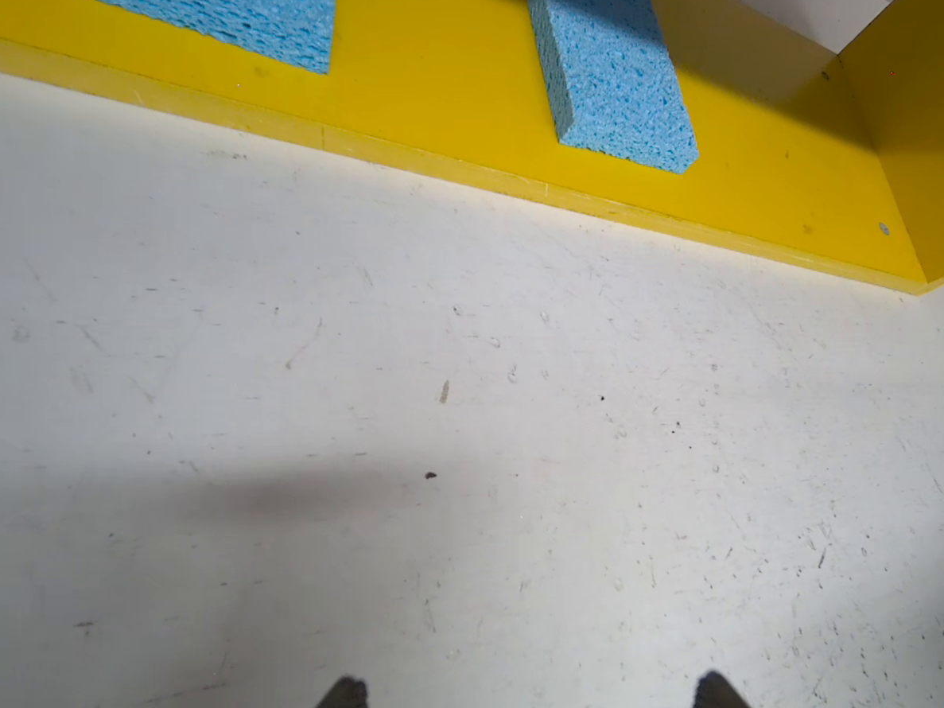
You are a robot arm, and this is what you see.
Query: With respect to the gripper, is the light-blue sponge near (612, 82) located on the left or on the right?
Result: right
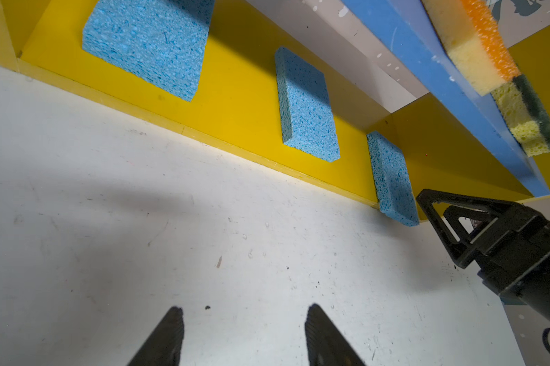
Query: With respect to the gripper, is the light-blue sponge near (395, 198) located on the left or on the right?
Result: right
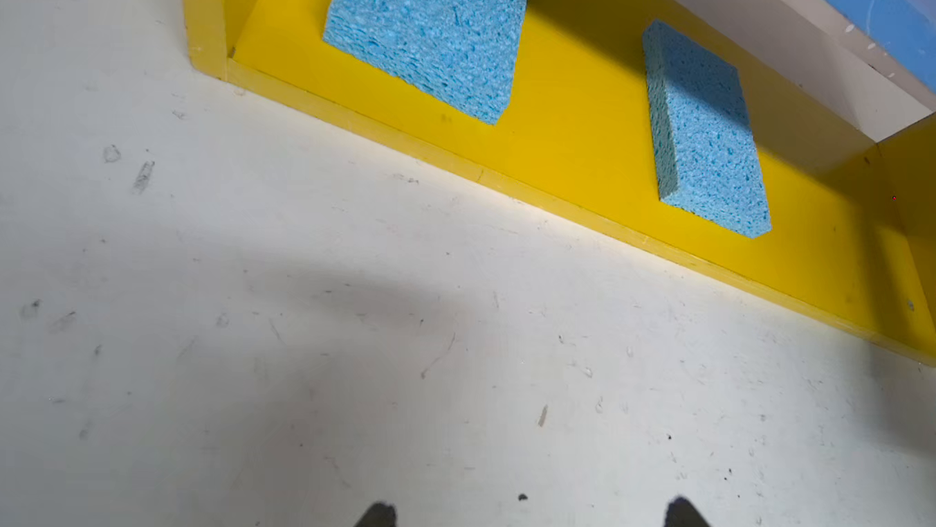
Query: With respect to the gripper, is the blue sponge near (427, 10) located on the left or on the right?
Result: left
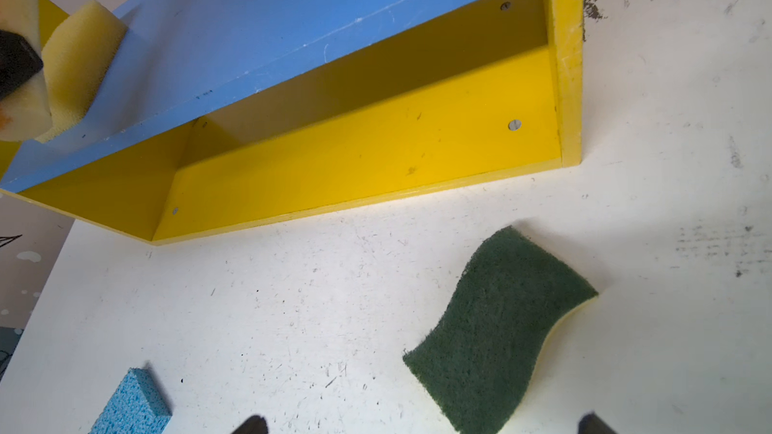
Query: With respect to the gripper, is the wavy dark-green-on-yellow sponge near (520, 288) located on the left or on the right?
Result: right
